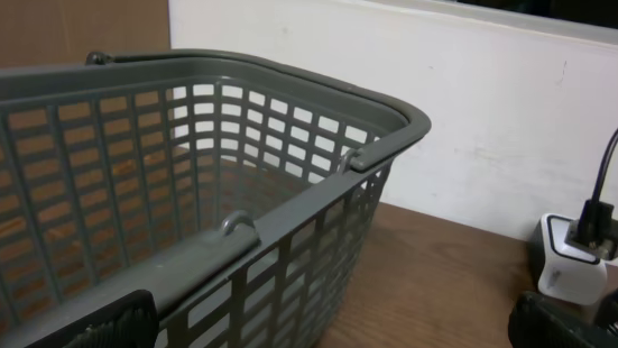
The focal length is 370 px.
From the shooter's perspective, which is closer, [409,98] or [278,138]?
[278,138]

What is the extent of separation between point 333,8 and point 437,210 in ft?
1.38

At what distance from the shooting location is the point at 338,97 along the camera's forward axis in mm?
382

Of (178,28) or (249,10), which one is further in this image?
(178,28)

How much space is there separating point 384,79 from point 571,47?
28.8 cm

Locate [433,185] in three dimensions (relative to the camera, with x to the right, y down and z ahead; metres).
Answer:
(0.240, 0.023, 0.687)

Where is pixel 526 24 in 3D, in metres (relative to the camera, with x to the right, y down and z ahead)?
(0.338, -0.233, 0.546)

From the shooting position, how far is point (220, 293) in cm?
17.2

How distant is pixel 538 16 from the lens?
0.56 m

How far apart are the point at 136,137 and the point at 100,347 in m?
0.36

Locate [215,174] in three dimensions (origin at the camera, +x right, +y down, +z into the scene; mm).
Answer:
(-121, 1, 484)

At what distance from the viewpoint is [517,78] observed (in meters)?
0.57

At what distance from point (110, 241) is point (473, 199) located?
0.59 meters

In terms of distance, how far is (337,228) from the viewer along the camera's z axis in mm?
262

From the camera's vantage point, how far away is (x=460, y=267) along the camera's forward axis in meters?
0.57

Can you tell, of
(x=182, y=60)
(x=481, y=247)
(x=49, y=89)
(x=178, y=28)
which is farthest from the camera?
(x=178, y=28)

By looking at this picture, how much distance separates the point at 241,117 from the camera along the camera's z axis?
460 mm

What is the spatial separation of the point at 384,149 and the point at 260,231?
11.5cm

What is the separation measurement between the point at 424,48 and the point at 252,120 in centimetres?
32.7

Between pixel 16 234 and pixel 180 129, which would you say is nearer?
pixel 16 234

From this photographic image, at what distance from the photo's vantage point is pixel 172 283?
0.396 ft

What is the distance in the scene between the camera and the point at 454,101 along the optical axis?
0.61 m

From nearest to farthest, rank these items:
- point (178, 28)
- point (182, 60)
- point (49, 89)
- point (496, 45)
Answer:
point (49, 89)
point (182, 60)
point (496, 45)
point (178, 28)
